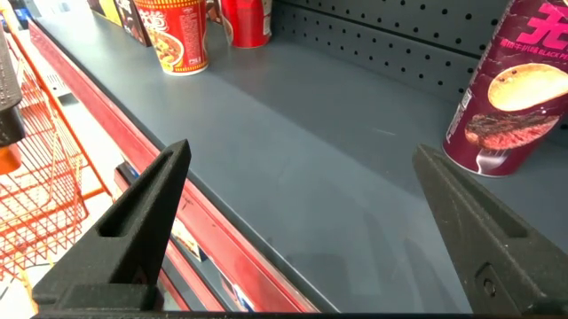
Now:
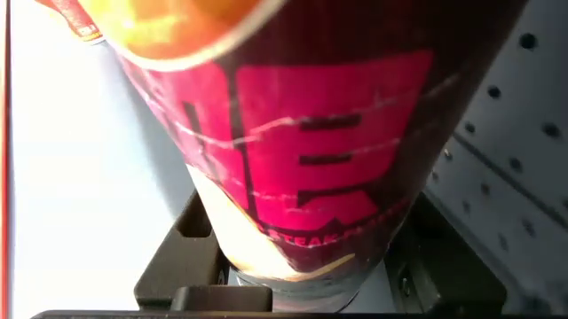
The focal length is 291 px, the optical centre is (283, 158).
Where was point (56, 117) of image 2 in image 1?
[181, 117]
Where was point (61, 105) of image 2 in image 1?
[179, 109]
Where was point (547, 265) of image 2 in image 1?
out of view
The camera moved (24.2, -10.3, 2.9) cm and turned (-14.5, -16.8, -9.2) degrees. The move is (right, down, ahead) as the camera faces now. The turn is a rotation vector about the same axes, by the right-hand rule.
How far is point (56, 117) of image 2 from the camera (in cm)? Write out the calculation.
Same point in image 1: (181, 117)
Lens distortion: small
With the camera's turn undone = (181, 117) rotated by (14.5, 16.8, 9.2) degrees = (280, 32)
Shift in x = 280 − 56 = 224 px
Pixels from centre = 280 − 283 = -3 px
Depth = (focal length × move right − pixels from centre × move ahead) / shift = (291 × 24.2 − (-3) × 2.9) / 224 = (7042.2 − (-8.7)) / 224 = 7050.9 / 224 = 31.5 cm
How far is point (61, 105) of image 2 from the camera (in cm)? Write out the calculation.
Same point in image 1: (179, 109)
Lens distortion: small
With the camera's turn undone = (179, 109) rotated by (14.5, 16.8, 9.2) degrees = (279, 23)
Shift in x = 279 − 61 = 218 px
Pixels from centre = 279 − 283 = -4 px
Depth = (focal length × move right − pixels from centre × move ahead) / shift = (291 × 24.2 − (-4) × 2.9) / 218 = (7042.2 − (-11.6)) / 218 = 7053.8 / 218 = 32.4 cm
